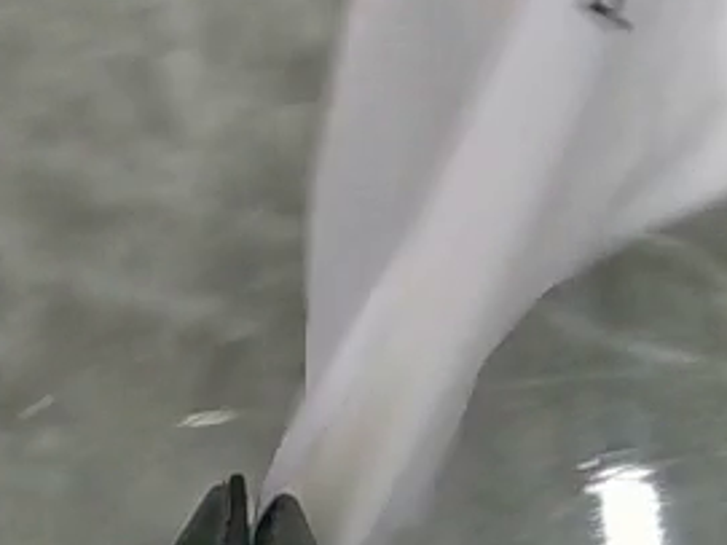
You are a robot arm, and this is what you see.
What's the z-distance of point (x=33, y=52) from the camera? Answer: Roughly 28.6 cm.
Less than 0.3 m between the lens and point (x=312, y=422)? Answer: yes
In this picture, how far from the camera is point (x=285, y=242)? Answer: 27.9 cm or so.
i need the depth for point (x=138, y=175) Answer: About 28.1 cm.
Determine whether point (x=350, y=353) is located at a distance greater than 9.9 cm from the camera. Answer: yes
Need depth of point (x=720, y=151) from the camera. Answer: Maybe 20.2 cm.
